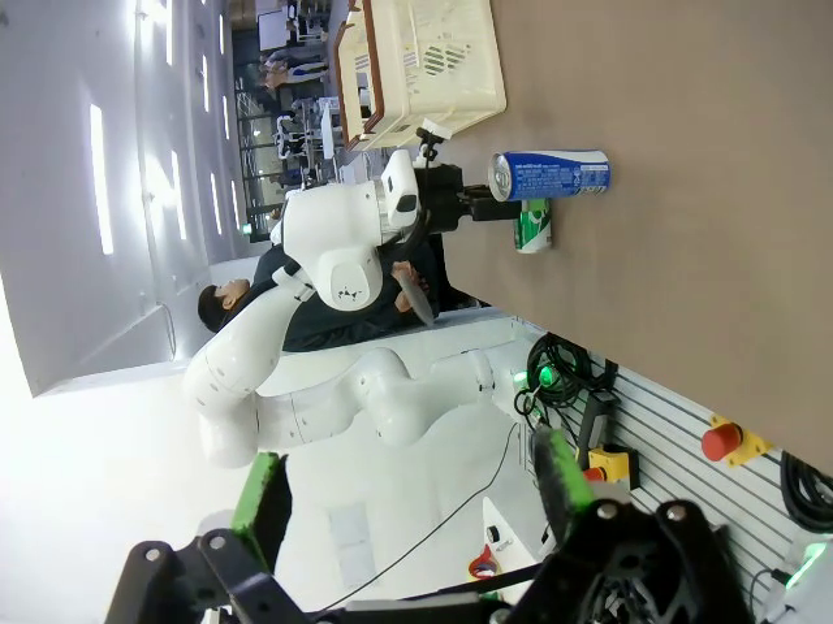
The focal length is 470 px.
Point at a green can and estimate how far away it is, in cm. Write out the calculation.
Location: (534, 226)
Endpoints: (514, 226), (551, 226)
Size in the image = 551 - 514 = 37 px
Real size ≈ 5.1 cm
Depth = focal length × real size / size in the image = 470 × 5.1 / 37 = 64.8 cm
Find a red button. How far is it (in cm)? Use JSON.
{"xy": [724, 438], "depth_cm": 42.3}
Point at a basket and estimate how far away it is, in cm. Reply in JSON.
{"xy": [423, 57], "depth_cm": 61.2}
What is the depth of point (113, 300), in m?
2.821
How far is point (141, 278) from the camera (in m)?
3.328
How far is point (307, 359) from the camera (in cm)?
175.9
